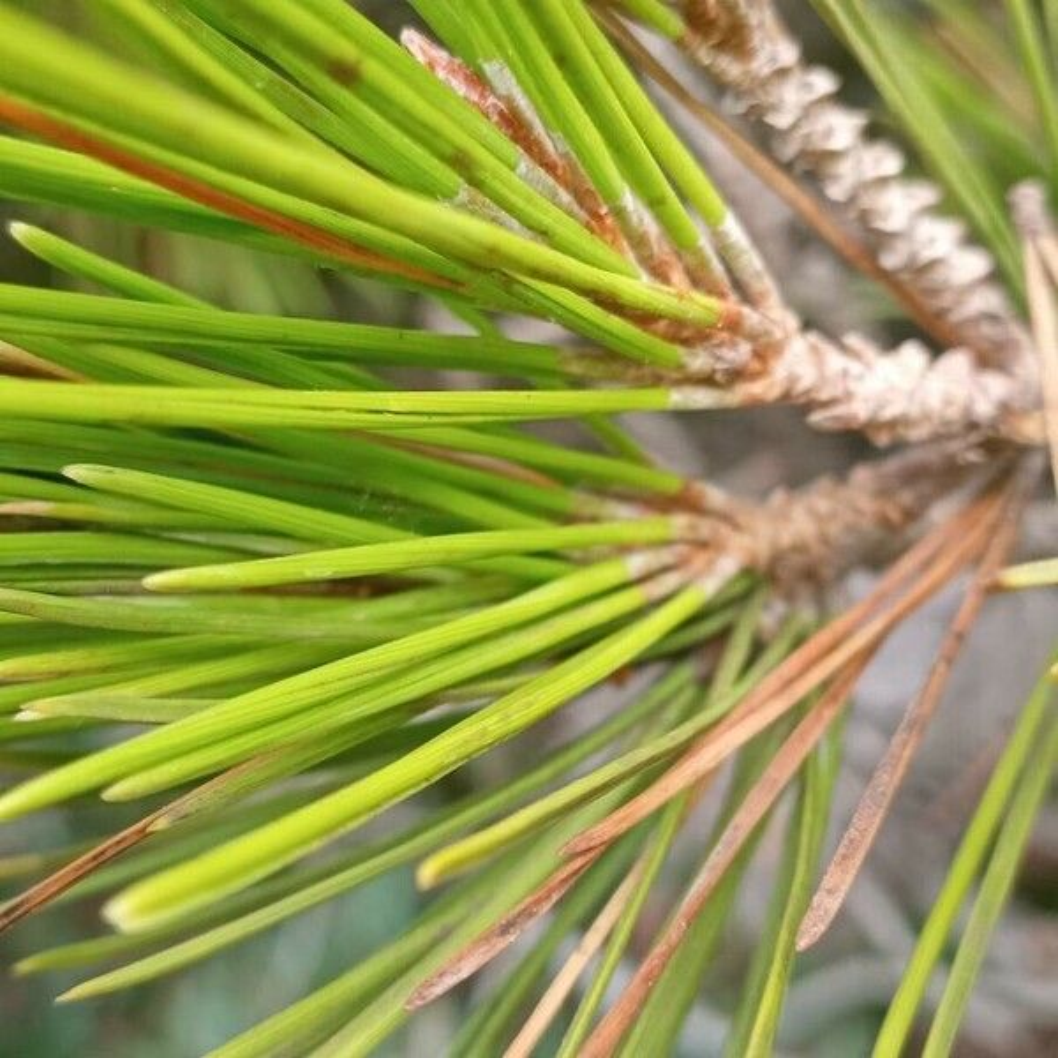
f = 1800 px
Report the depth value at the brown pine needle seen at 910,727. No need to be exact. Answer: approx. 14cm
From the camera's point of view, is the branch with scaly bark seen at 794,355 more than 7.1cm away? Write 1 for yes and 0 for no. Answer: 1
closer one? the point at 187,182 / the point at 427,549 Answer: the point at 187,182
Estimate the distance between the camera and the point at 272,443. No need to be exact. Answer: approx. 13cm
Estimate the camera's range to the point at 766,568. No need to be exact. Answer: approx. 17cm
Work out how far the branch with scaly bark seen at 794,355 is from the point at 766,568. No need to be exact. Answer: approx. 3cm
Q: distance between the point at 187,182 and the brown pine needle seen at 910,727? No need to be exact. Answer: approx. 7cm
